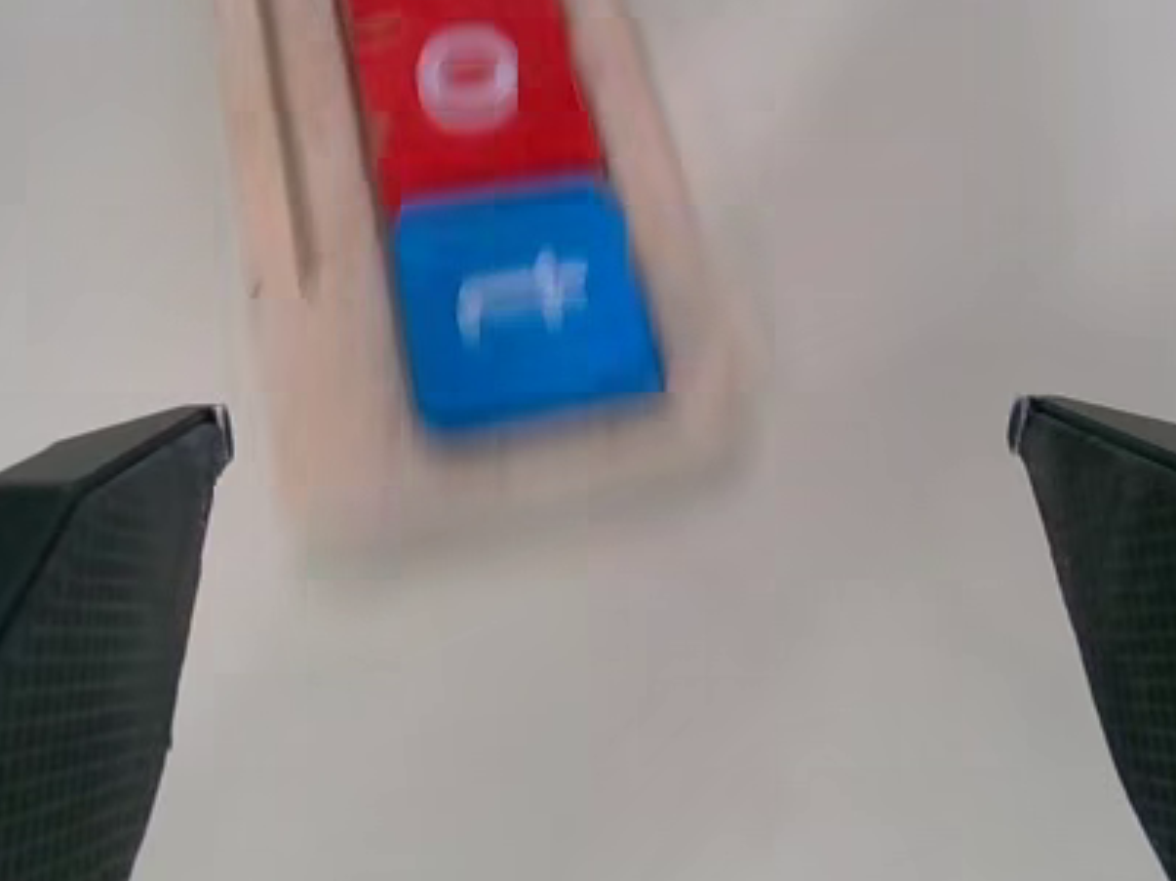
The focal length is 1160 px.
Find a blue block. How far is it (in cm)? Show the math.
Location: (525, 323)
Edges: (403, 324), (635, 278)
Size in pixels = sqrt((635 - 403)**2 + (324 - 278)**2) = 237 px
Actual size ~ 3.1 cm
Depth = focal length * actual size / size in pixels = 1160 * 3.1 / 237 = 15.2 cm
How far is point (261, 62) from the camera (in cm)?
17.0
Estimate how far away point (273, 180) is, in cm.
16.2
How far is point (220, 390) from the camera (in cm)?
15.5
